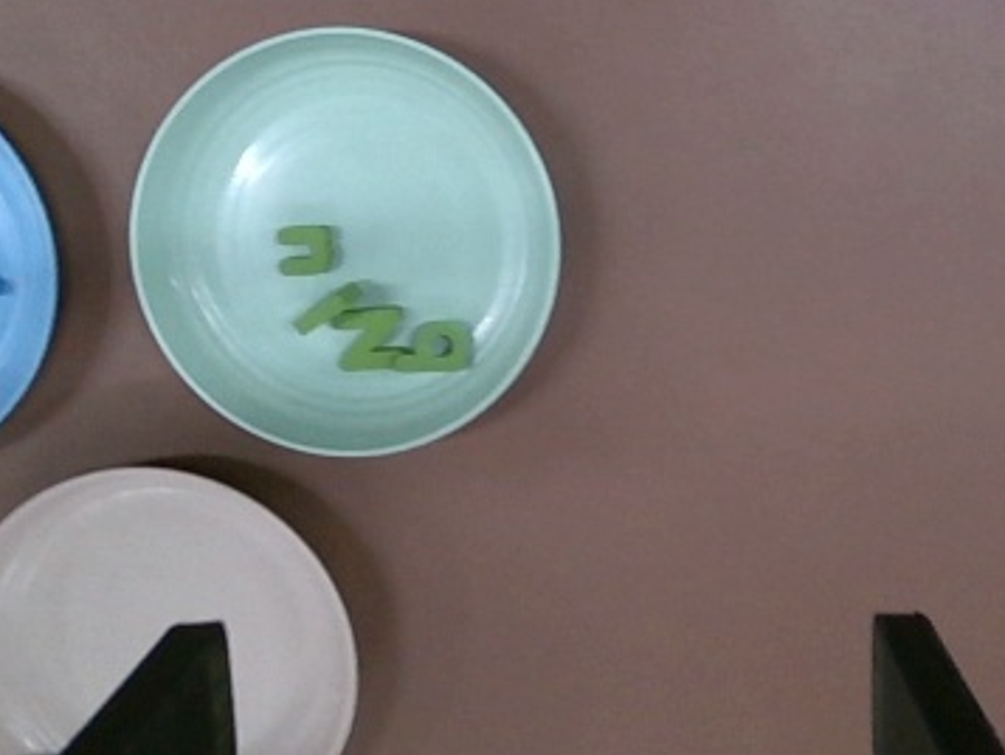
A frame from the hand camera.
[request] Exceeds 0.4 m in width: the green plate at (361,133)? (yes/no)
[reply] no
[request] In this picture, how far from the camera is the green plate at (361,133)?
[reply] 0.515 m
